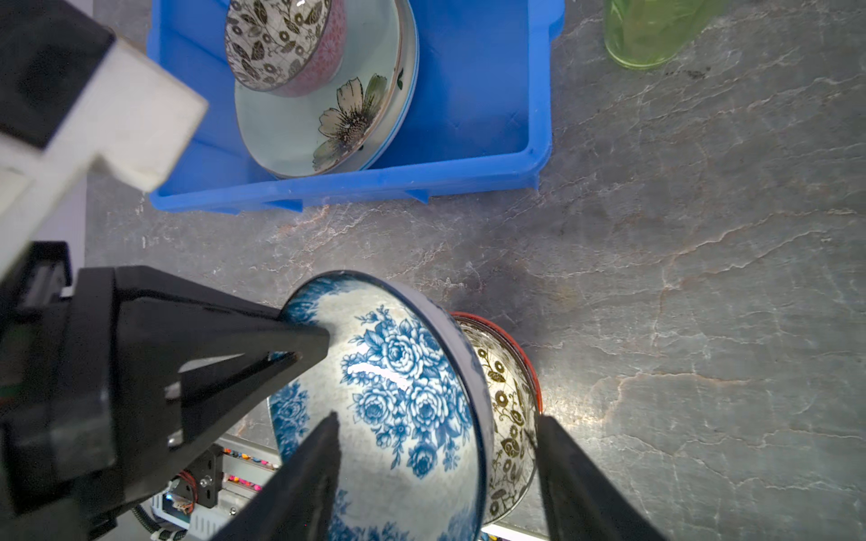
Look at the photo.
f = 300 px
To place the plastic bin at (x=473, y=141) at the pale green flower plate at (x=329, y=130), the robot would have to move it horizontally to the left in the image.
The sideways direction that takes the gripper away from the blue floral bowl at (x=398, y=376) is right.
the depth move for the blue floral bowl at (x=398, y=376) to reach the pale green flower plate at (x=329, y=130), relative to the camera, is farther
